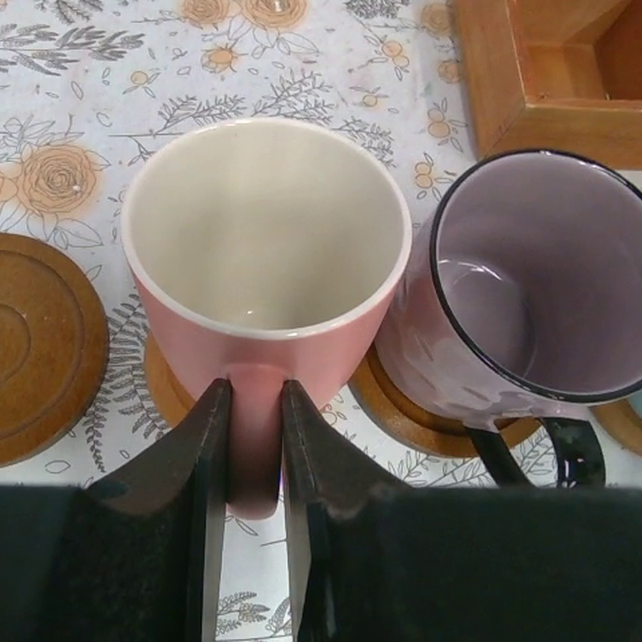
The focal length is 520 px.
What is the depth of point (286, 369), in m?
0.141
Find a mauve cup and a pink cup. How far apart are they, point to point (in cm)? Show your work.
Mauve cup: pixel (539, 306), depth ≈ 23.8 cm
Pink cup: pixel (266, 228), depth ≈ 19.1 cm
Difference across the image ≈ 12.9 cm
Depth difference = 23.8 - 19.1 = 4.7 cm
Total distance = √(difference across the image² + depth difference²) = √(12.9² + 4.7²) = 13.7 cm
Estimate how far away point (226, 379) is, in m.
0.145
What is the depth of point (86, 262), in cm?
25.6
